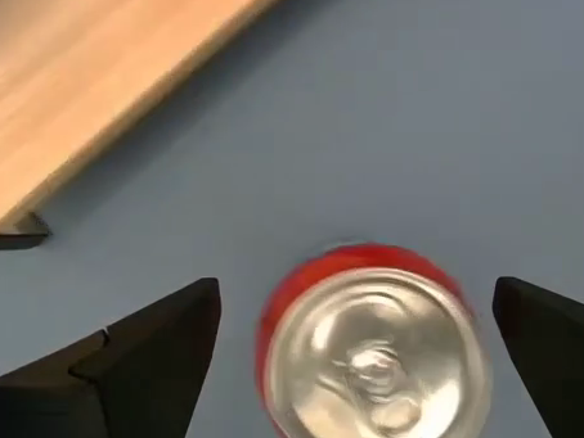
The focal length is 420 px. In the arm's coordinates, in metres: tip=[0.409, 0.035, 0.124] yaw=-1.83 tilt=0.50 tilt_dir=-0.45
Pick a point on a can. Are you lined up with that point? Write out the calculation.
Can: at (373, 373)
Where the gripper would land: (338, 292)
Offset right in the image ≈ 0.011 m
Offset up in the image ≈ -0.027 m
Image right, in the arm's axes = (cos(yaw), sin(yaw)) = (cos(-1.83), sin(-1.83)) = (-0.256, -0.967)
Image up, in the arm's axes = (-sin(yaw), cos(yaw)) = (0.967, -0.256)
Move = offset right * image right + offset up * image up = 0.011 * (-0.256, -0.967) + (-0.027) * (0.967, -0.256) = (-0.029, -0.004) m
Target = tip + move = (0.409, 0.035) + (-0.029, -0.004) = (0.380, 0.031) m
Distance to move = sqrt((-0.029)^2 + (-0.004)^2) = 0.029 m
Lined up (within 0.02 m)? 0.029 >= 0.02, so no
